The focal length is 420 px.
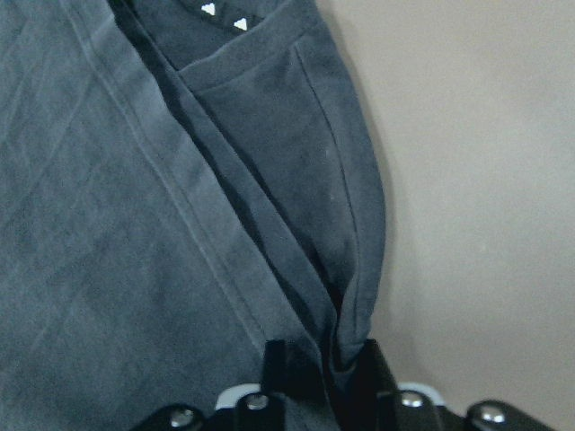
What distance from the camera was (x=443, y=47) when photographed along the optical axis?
176 mm

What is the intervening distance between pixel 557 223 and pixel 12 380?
0.770ft

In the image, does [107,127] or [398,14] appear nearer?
[398,14]

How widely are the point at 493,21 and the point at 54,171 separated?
21.9cm

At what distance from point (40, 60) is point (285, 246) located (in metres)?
0.181

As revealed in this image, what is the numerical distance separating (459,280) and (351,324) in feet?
0.139

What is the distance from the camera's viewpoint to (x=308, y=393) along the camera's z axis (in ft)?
0.496

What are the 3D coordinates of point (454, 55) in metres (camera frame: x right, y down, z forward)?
(0.069, -0.067, 0.174)

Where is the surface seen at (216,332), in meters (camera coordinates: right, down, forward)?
(-0.030, 0.049, 0.170)

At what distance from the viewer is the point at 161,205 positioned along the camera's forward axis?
190mm

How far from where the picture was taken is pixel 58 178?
0.698 feet

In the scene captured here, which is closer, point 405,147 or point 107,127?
point 405,147

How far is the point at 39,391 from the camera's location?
0.599ft

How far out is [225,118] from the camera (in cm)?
19.5

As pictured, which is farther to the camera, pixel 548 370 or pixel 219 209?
pixel 219 209

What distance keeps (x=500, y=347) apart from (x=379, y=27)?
143 millimetres

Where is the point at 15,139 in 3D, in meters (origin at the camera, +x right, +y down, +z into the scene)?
(-0.151, -0.041, 0.229)

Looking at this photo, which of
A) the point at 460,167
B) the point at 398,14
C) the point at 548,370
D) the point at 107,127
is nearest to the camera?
the point at 548,370

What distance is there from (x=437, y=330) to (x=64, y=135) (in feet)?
0.665

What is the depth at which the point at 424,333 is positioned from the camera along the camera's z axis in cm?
15.1

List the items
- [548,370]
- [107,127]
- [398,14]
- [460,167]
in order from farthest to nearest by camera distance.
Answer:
[107,127] → [398,14] → [460,167] → [548,370]

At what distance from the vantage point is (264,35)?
192 mm

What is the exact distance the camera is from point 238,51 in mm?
196
